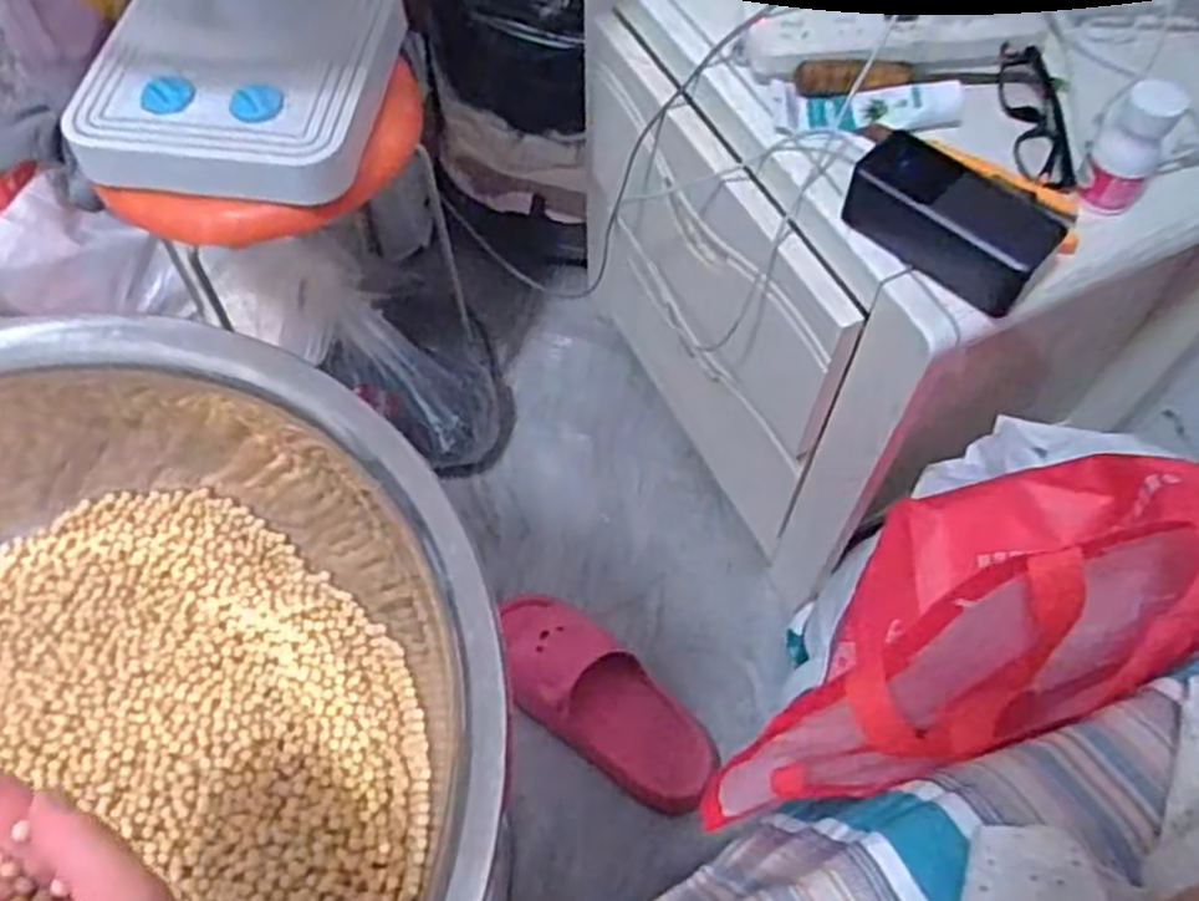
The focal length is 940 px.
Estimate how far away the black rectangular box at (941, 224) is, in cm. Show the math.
Edge pixels: (856, 162), (1035, 275)
Actual size ≈ 13.9 cm
Size in the image = √((1035 − 856)² + (275 − 162)²) = 212 px
Distance from the camera = focal length × actual size ÷ size in the image = 940 × 13.9 ÷ 212 = 61.6 cm
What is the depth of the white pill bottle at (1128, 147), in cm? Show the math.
Edge pixels: (1163, 80), (1094, 213)
Actual size ≈ 10.2 cm
Size in the image = √((1163 − 1094)² + (213 − 80)²) = 150 px
Distance from the camera = focal length × actual size ÷ size in the image = 940 × 10.2 ÷ 150 = 63.9 cm
